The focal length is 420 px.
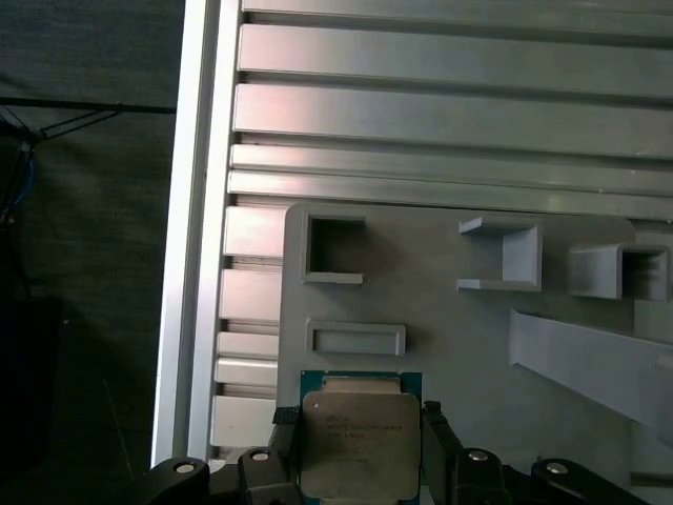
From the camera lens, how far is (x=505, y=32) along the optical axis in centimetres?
26.8

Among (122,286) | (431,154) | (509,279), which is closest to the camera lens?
(509,279)

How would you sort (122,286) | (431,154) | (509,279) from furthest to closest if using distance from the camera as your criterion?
(122,286), (431,154), (509,279)

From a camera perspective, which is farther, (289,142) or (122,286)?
(122,286)

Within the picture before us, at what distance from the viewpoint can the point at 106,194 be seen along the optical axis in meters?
1.132

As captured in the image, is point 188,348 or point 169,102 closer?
point 188,348

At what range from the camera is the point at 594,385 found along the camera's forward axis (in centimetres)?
17.5

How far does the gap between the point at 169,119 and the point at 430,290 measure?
109.5 centimetres

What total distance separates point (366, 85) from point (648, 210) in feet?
0.648

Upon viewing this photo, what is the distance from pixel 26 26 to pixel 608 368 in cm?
155.3

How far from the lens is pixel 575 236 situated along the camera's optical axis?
257mm

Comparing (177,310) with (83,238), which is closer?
(177,310)

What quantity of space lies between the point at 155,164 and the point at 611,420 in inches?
45.49

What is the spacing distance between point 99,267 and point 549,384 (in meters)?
1.157

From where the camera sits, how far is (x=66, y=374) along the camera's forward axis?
1102mm

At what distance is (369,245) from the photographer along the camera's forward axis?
0.257 metres

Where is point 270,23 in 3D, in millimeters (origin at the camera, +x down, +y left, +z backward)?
(-154, 42, -273)

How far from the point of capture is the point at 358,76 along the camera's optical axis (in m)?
0.268

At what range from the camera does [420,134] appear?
10.47 inches

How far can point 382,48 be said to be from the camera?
26.8 centimetres

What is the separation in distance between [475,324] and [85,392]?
3.852 feet

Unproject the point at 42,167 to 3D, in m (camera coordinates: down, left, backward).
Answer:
(-0.245, 0.804, -1.136)

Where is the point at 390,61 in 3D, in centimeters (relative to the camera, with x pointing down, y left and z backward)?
(-12.6, -3.6, -26.8)
